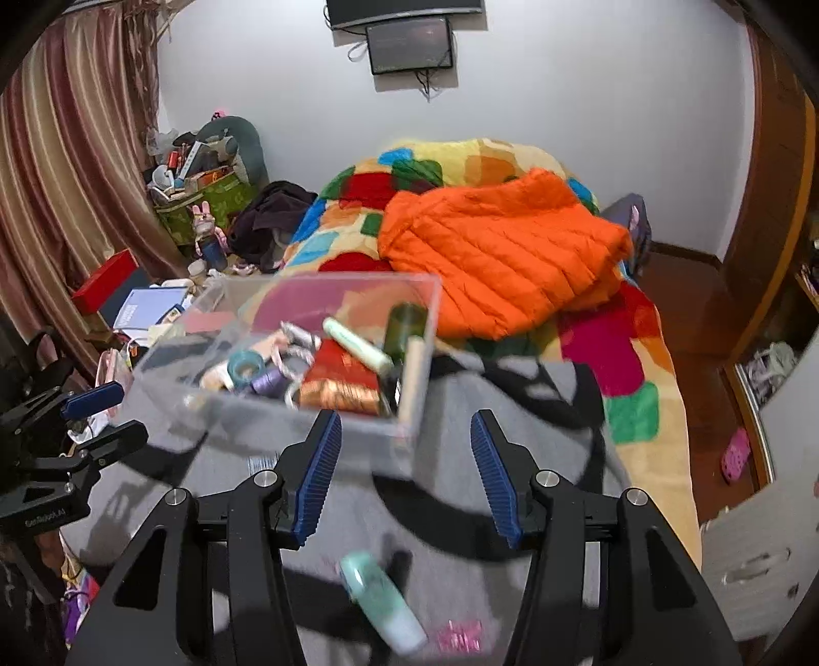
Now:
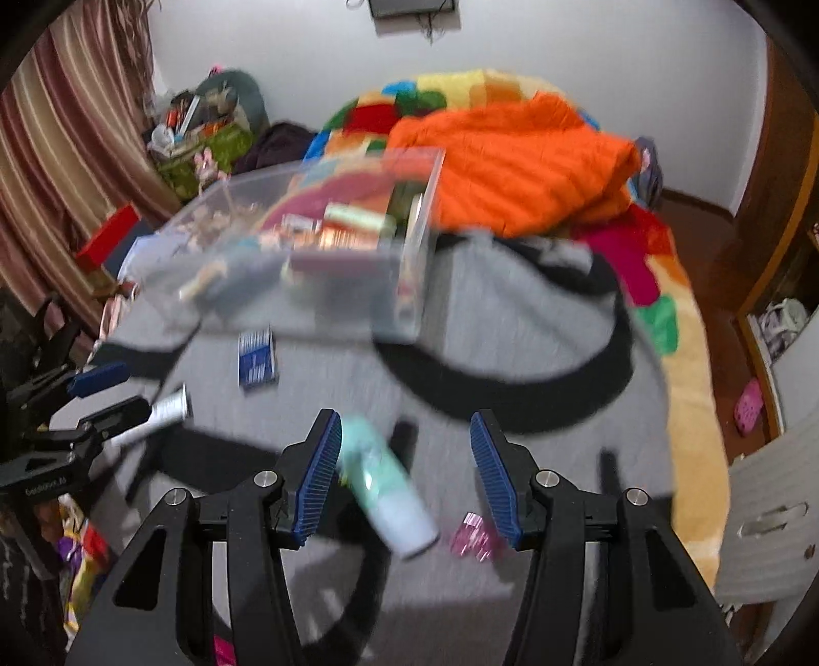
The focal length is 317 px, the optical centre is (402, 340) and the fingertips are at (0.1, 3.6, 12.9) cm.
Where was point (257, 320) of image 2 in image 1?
[263, 443]
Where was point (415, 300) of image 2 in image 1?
[410, 441]
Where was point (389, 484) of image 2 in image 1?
[388, 601]
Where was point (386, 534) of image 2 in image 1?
[387, 637]
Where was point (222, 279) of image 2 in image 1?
[227, 394]
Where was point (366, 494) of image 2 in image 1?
[370, 608]
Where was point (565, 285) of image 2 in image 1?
[549, 419]
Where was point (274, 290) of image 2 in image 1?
[279, 413]
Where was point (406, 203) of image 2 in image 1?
[404, 334]
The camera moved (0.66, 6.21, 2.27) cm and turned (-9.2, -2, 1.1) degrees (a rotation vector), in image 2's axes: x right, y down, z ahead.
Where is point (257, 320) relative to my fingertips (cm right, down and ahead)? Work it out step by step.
In image 1: (263, 443)
Lens distortion: too large to triangulate
Depth ≈ 21.9 cm
Right of the camera ≈ -10.8 cm
Down from the camera ≈ -1.4 cm
From the fingertips = (right, down, depth) - fingertips = (-10.8, -1.4, 21.9) - (0.1, 3.6, 12.9) = (-10.9, -5.0, 9.0) cm
Between the fingers? no
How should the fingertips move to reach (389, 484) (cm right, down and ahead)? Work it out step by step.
In image 1: (388, 601)
Lens distortion: too large to triangulate
Depth ≈ 12.9 cm
Right of the camera ≈ -0.6 cm
Down from the camera ≈ 6.3 cm
From the fingertips = (right, down, depth) - fingertips = (-0.6, 6.3, 12.9) - (0.1, 3.6, 12.9) = (-0.7, 2.7, 0.0) cm
Between the fingers? no
